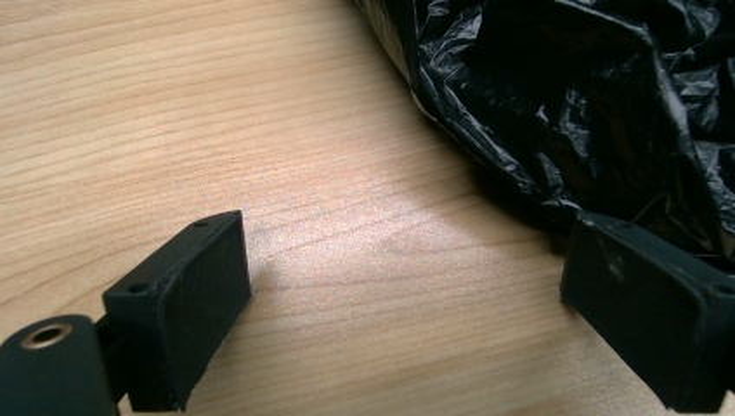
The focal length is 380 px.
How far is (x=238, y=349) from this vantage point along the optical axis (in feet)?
0.33

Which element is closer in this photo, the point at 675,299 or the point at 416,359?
the point at 675,299

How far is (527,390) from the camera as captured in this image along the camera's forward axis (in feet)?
0.31

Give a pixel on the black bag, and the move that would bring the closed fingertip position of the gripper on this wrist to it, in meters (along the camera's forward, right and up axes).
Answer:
(598, 104), offset (-0.029, 0.042, 0.031)

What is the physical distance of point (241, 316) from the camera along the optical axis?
0.338 ft

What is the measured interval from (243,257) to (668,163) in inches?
3.73

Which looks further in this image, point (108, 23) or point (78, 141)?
point (108, 23)

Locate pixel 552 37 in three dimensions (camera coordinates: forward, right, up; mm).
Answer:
(86, 42, 39)

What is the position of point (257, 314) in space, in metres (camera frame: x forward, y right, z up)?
(0.103, -0.030, -0.029)

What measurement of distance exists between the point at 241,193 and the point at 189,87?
0.170ft

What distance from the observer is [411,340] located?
10.0 centimetres

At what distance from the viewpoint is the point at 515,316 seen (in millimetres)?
104

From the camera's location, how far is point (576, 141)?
0.286ft

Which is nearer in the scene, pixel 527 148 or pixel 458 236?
pixel 527 148

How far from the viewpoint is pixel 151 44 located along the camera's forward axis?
5.87 inches

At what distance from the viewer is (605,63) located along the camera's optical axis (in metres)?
0.08

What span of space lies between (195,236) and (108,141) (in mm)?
79

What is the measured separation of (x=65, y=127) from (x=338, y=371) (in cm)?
12.5
